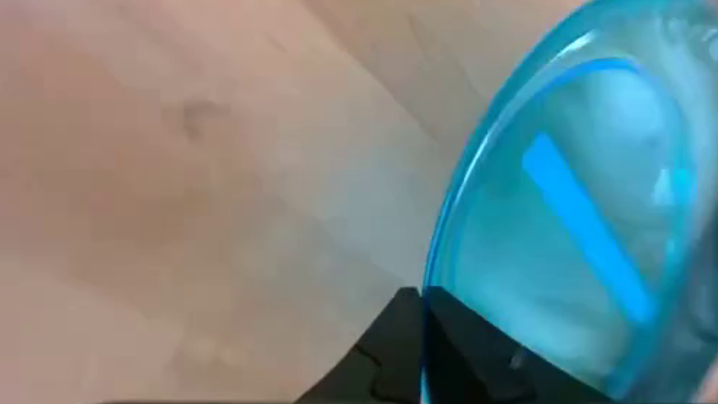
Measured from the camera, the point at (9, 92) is 9.8 cm away.
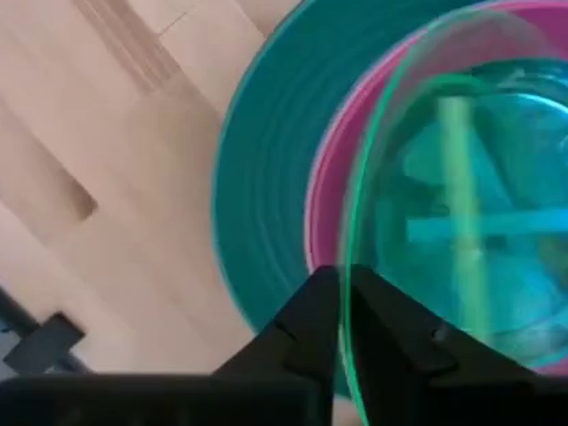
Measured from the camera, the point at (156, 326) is 30.2 cm away.
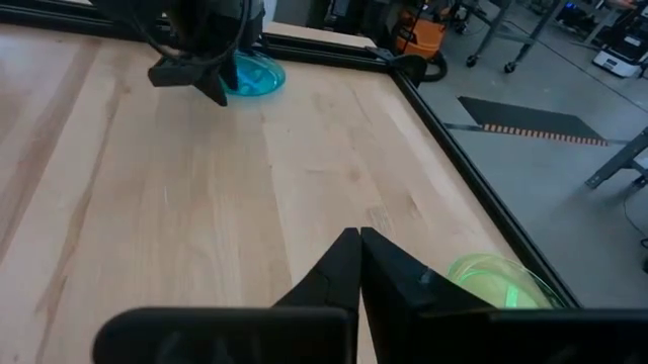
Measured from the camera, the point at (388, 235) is 38.4 cm away.
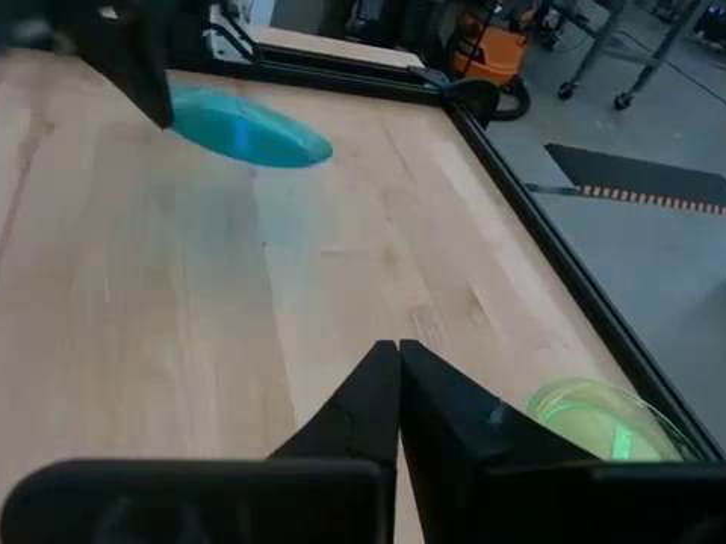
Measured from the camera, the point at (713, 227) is 287.0 cm away.
